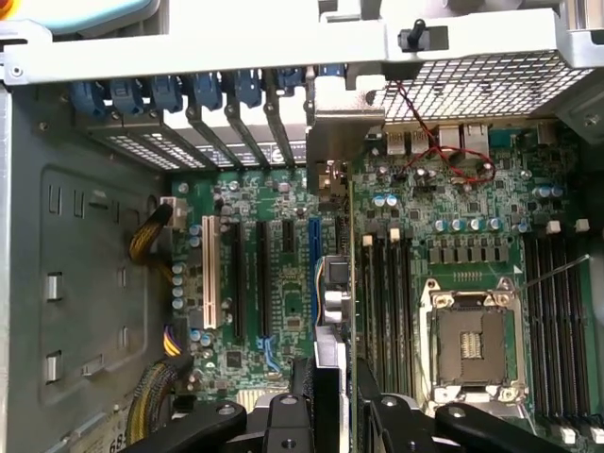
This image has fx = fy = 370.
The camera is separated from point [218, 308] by 28.7 cm.
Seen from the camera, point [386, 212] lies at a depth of 29.1 cm.
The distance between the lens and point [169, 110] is 18.6 cm.
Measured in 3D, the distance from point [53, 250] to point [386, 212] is 22.0 cm.
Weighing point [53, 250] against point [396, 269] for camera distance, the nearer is point [53, 250].
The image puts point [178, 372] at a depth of 22.9 cm.
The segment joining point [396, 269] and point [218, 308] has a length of 14.0 cm.
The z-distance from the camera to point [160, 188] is 29.9 cm.
